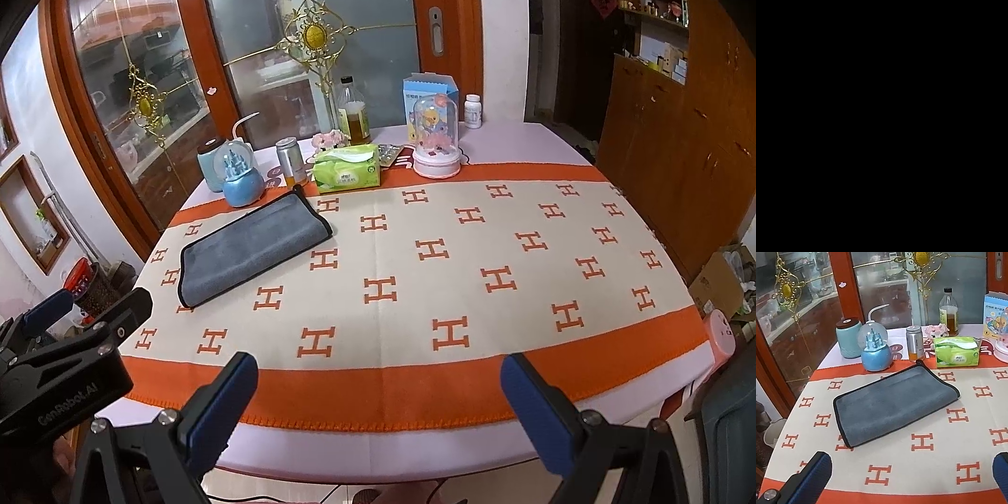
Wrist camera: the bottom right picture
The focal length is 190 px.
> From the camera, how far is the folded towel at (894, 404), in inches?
approximately 18.8 in
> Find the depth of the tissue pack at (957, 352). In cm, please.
approximately 55.3 cm
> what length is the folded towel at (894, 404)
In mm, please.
approximately 295 mm
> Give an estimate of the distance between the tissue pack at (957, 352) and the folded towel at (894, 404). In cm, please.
approximately 24.7 cm
